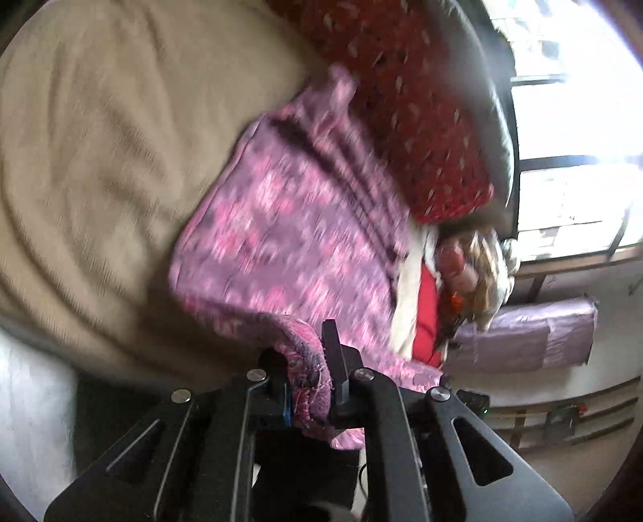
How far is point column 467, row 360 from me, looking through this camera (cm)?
135.1 centimeters, roughly.

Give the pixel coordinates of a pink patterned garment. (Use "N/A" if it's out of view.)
column 289, row 225

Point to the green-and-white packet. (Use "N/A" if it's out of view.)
N/A

